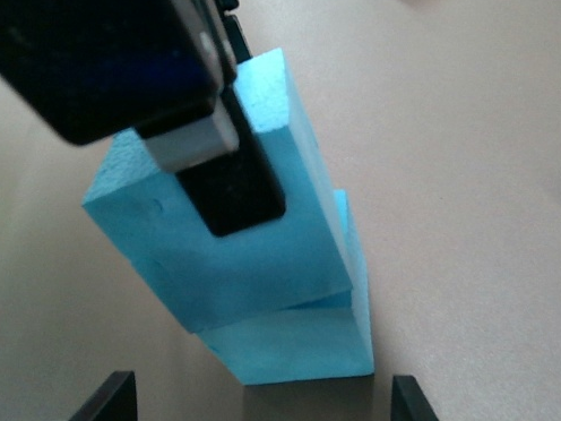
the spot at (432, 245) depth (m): 0.22
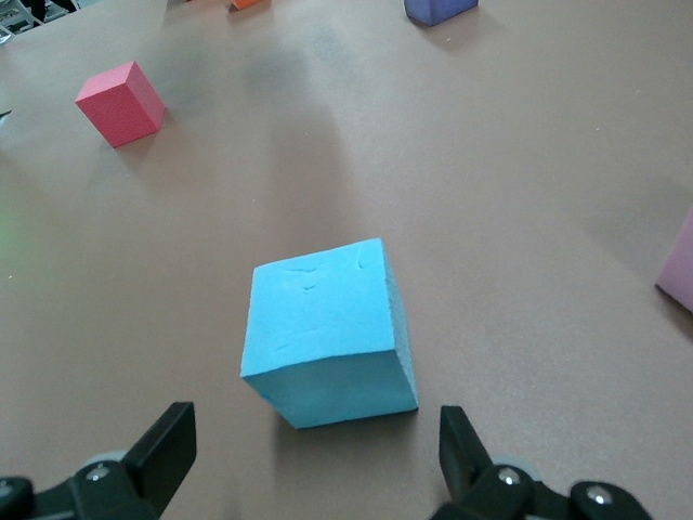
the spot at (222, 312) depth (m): 0.27
